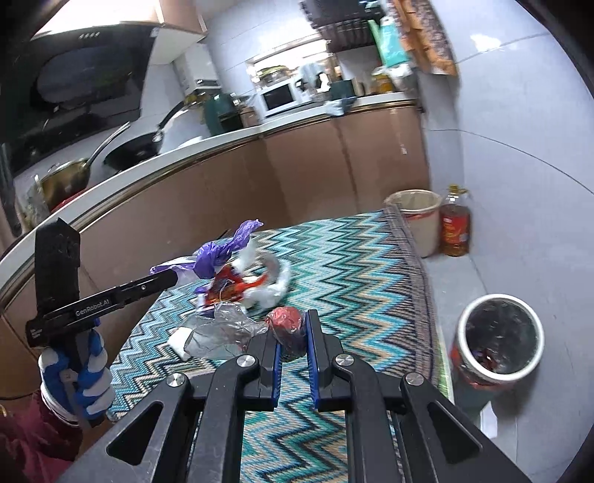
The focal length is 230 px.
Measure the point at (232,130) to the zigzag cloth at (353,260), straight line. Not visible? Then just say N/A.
Approx. 1.30 m.
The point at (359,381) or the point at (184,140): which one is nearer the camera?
The point at (359,381).
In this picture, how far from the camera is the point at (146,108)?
Approx. 1.00 m.
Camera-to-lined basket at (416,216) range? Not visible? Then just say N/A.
Approx. 0.89 m.
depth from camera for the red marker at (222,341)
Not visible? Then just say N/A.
N/A
